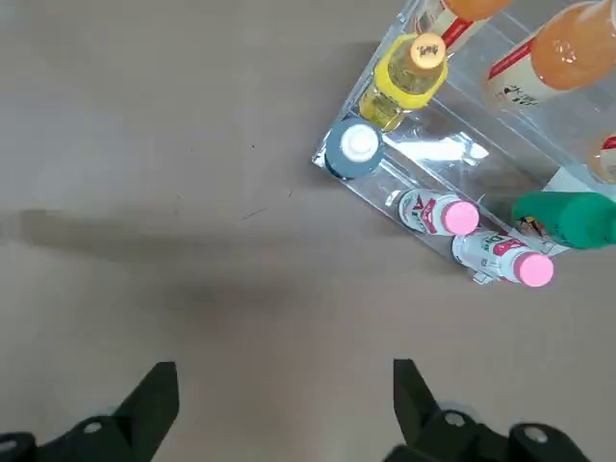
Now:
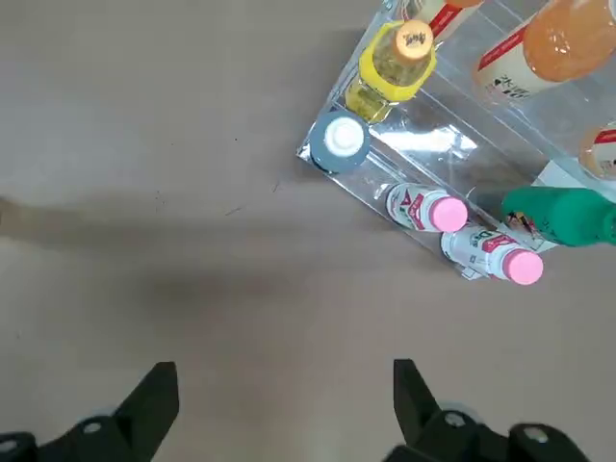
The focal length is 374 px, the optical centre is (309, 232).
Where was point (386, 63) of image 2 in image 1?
[400, 73]
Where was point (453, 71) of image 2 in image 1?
[464, 81]
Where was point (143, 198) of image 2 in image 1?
[164, 203]
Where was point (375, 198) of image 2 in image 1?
[387, 204]
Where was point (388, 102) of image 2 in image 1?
[402, 110]
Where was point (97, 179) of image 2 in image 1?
[120, 184]
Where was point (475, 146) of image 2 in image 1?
[486, 154]
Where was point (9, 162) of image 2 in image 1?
[38, 168]
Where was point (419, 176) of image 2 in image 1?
[430, 182]
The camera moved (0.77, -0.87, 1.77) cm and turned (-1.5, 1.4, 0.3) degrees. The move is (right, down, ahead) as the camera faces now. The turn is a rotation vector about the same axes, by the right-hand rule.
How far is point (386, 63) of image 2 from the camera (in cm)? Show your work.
In image 1: (400, 73)
Lens distortion: small
Corrected for the turn = (400, 73) rotated by (1.5, -1.4, -0.3) degrees = (391, 62)
Shift in x = 391 − 386 = 5 px, too small to triangulate
Depth by eye ≈ 31.0 cm
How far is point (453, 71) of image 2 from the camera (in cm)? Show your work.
In image 1: (464, 81)
Lens distortion: small
Corrected for the turn = (464, 81) rotated by (1.5, -1.4, -0.3) degrees = (454, 70)
Shift in x = 454 − 453 = 1 px, too small to triangulate
Depth by eye ≈ 39.7 cm
